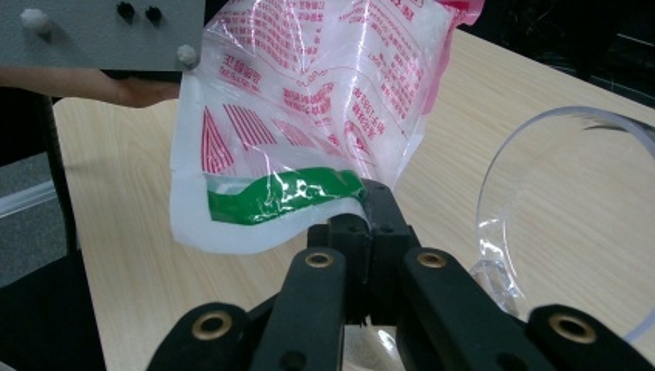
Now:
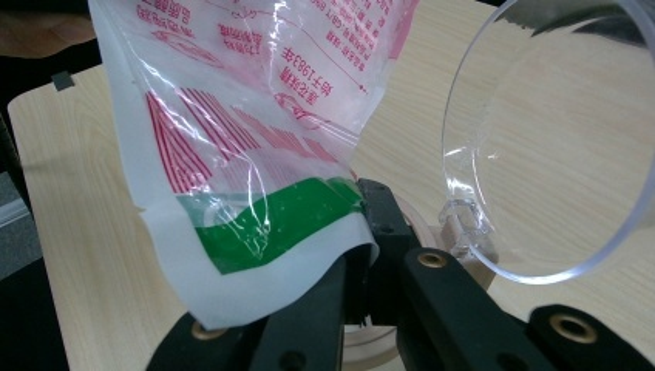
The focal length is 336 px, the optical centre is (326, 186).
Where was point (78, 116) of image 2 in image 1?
[117, 124]
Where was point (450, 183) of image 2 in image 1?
[482, 243]
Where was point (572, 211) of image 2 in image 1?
[581, 264]
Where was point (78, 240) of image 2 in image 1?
[115, 246]
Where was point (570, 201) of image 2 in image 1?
[580, 255]
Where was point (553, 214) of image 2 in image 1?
[563, 265]
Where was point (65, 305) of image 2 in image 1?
[103, 308]
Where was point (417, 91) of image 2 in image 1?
[440, 132]
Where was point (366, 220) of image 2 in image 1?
on the gripper
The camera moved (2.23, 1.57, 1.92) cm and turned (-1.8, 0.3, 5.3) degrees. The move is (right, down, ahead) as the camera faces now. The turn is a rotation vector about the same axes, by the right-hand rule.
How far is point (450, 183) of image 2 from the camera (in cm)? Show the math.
Same point in image 1: (482, 243)
Lens distortion: small
Corrected for the turn = (482, 243) rotated by (1.8, -0.3, -5.3) degrees = (483, 218)
Disparity in y = 218 − 183 = 35 px
Pixels from centre = 218 − 186 = 32 px
Depth = (focal length × move down − pixels from centre × move ahead) / disparity = (336 × 1.57 − 32 × 1.92) / 35 = (527.52 − 61.44) / 35 = 466.08 / 35 = 13.3 cm
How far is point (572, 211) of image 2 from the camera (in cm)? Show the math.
Same point in image 1: (581, 264)
Lens distortion: small
Corrected for the turn = (581, 264) rotated by (1.8, -0.3, -5.3) degrees = (582, 229)
Disparity in y = 229 − 211 = 18 px
Pixels from centre = 229 − 186 = 43 px
Depth = (focal length × move down − pixels from centre × move ahead) / disparity = (336 × 1.57 − 43 × 1.92) / 18 = (527.52 − 82.56) / 18 = 444.96 / 18 = 24.7 cm
